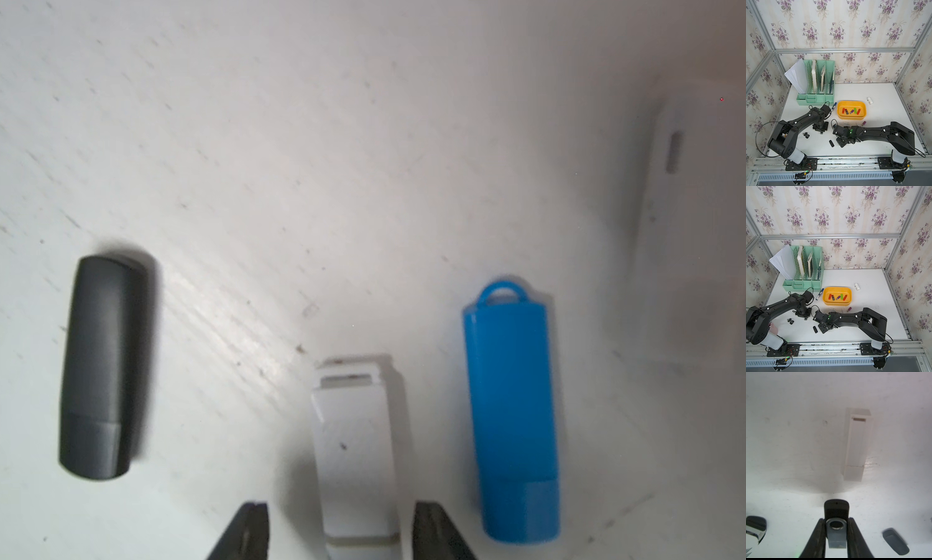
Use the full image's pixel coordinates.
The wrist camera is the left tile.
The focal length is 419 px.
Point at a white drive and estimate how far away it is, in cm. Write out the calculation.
Pixel: (362, 478)
Opposite edges: (317, 485), (397, 480)
Size in pixels = √((397 - 317)² + (485 - 480)²) = 80 px
Physical size ≈ 1.9 cm
Distance from the camera = focal length × physical size / size in pixels = 419 × 1.9 / 80 = 10.0 cm
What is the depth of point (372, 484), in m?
0.097
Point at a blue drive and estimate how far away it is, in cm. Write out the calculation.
Pixel: (512, 415)
Opposite edges: (502, 281), (524, 544)
Size in pixels = √((524 - 502)² + (544 - 281)²) = 264 px
Physical size ≈ 5.5 cm
Distance from the camera = focal length × physical size / size in pixels = 419 × 5.5 / 264 = 8.7 cm
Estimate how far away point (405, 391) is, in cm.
9.9
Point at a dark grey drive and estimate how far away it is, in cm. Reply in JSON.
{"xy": [107, 366], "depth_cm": 9.8}
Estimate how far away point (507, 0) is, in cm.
8.5
